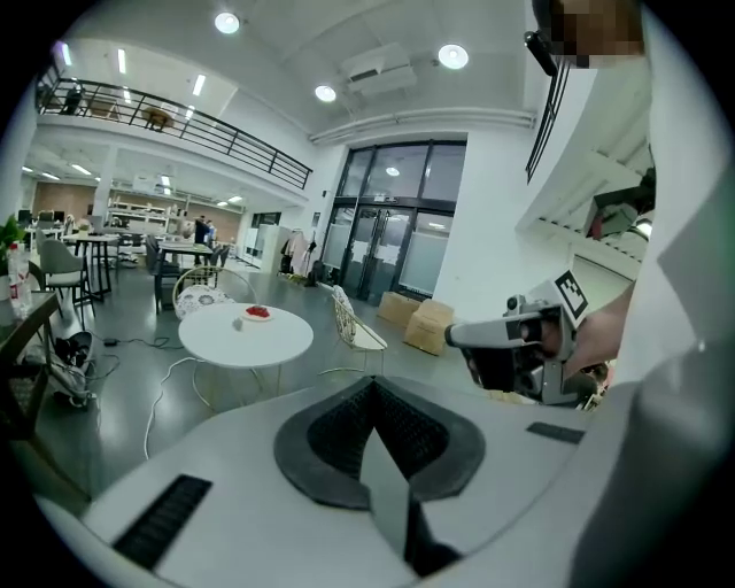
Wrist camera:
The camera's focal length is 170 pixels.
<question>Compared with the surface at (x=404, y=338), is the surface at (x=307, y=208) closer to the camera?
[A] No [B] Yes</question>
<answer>[A] No</answer>
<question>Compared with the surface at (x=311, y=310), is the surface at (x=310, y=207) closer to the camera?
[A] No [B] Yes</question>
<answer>[A] No</answer>
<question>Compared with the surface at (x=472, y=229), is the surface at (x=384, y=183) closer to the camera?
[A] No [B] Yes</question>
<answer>[A] No</answer>
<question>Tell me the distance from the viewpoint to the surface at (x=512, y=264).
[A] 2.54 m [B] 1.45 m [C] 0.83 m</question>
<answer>[A] 2.54 m</answer>
